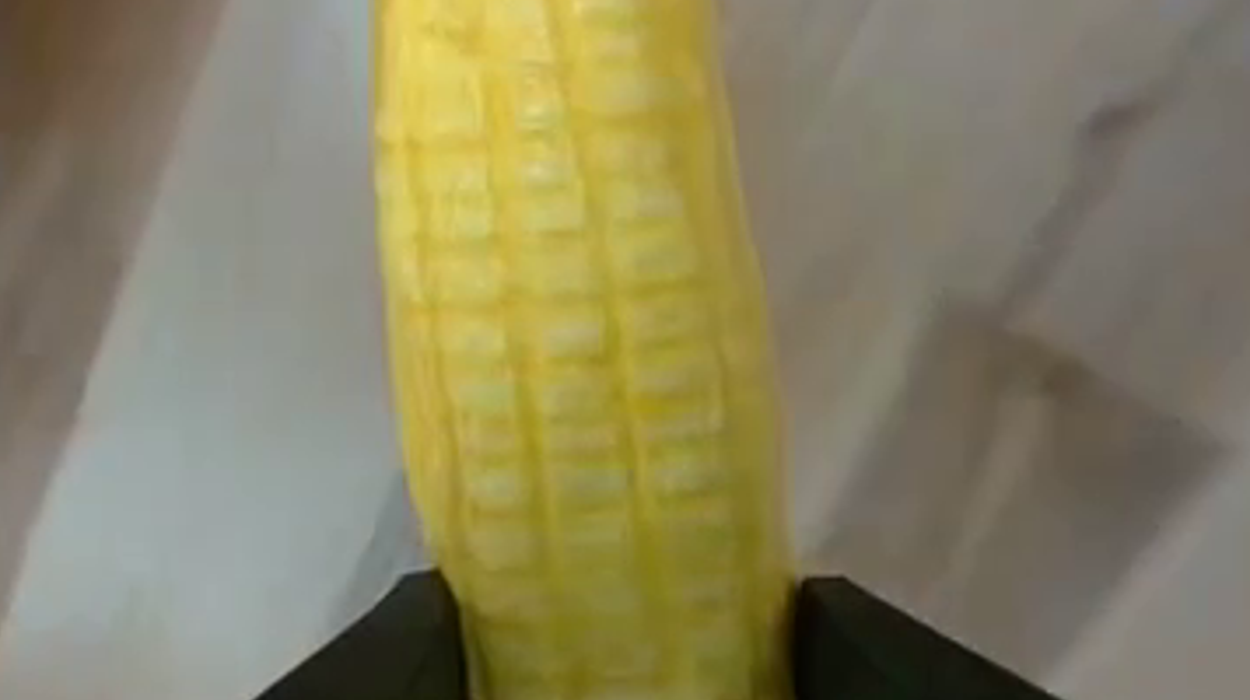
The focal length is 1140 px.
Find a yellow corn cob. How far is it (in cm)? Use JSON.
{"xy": [586, 323], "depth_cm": 9.3}
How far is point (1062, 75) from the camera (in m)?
0.126
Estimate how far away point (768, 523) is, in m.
0.100
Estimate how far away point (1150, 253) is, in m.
0.131
